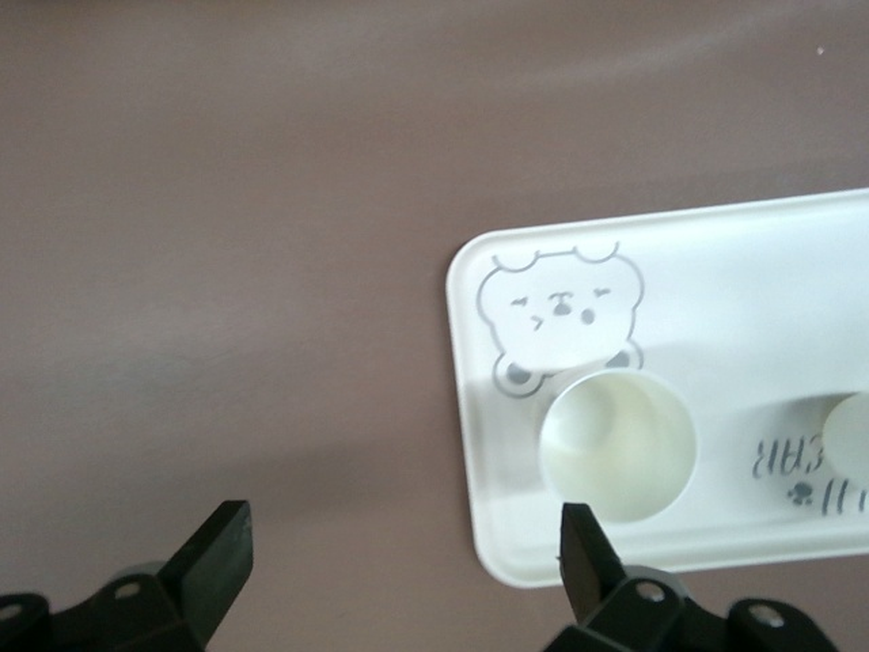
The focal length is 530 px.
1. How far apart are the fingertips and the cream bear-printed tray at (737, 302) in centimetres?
27cm, roughly.
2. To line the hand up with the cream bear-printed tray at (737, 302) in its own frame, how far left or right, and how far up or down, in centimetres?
Shift 20cm to the right and 7cm up.
